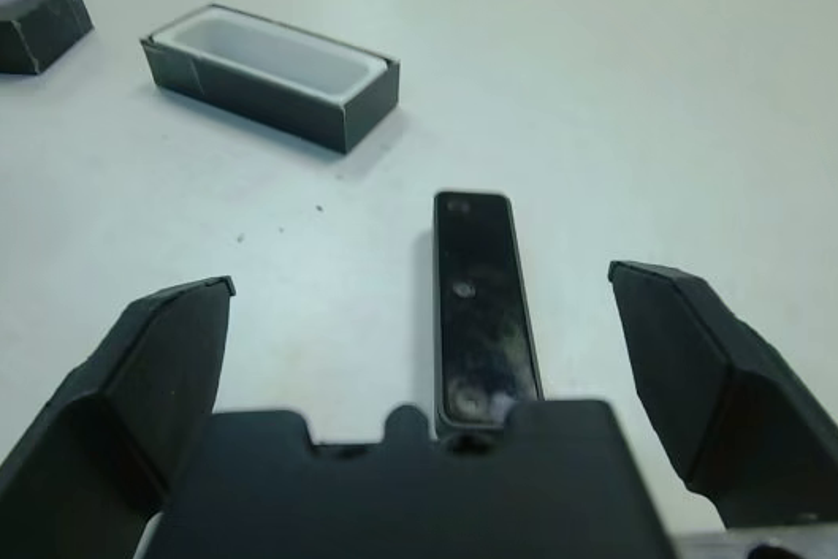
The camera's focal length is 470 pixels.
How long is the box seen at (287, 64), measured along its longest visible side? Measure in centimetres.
11.1
